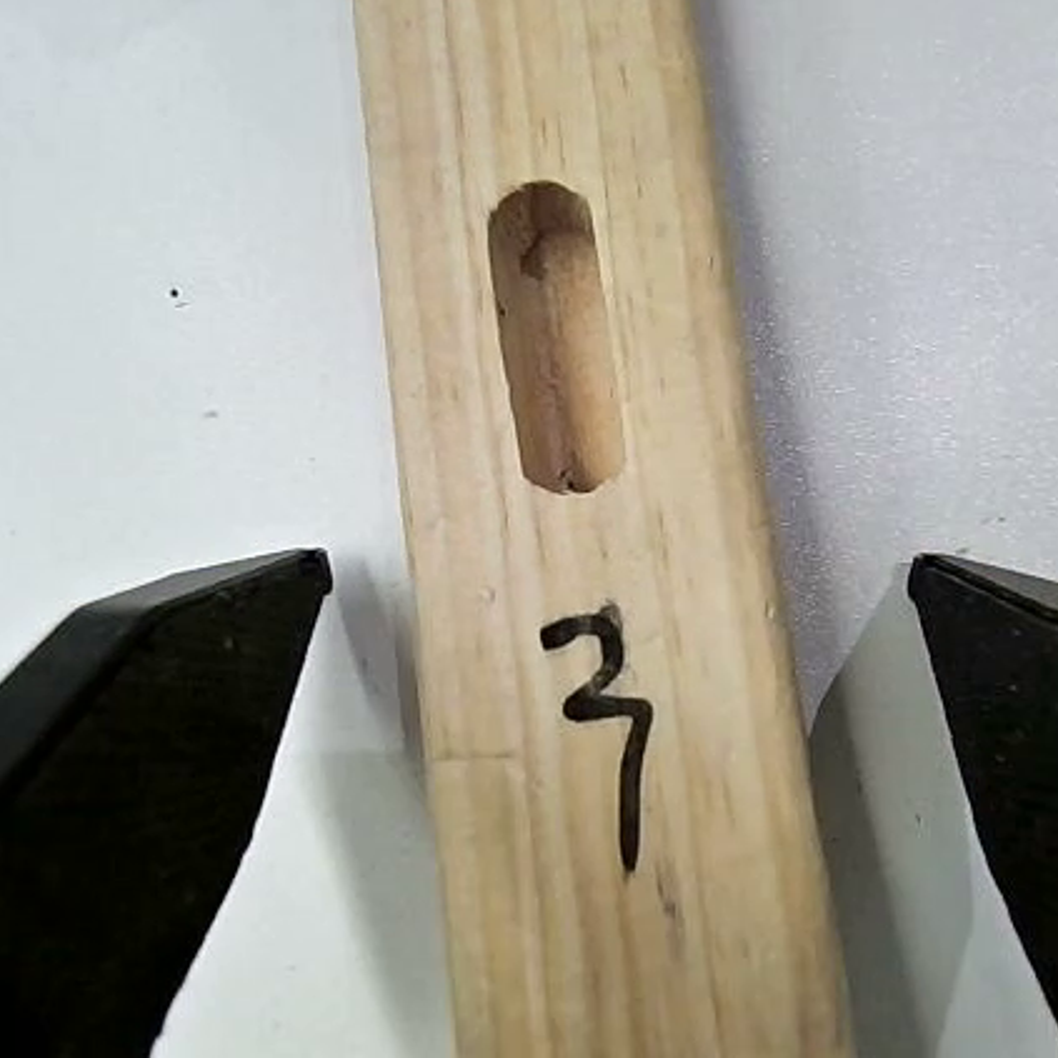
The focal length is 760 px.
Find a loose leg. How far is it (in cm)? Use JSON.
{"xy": [564, 83], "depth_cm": 8.8}
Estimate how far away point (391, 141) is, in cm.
8.9
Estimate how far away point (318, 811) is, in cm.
10.7
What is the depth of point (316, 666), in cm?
11.0
